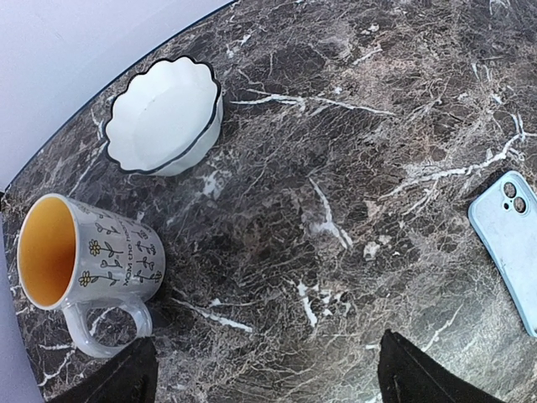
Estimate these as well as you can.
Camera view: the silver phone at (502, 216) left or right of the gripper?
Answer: right
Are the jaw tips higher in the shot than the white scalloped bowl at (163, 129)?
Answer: no
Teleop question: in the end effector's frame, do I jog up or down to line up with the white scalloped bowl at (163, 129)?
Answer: up
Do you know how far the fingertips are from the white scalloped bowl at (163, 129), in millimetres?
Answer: 272 millimetres
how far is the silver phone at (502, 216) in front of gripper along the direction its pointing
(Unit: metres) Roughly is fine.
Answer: 0.12 metres
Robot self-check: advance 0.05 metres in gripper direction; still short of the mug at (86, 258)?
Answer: yes
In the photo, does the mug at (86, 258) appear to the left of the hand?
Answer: yes
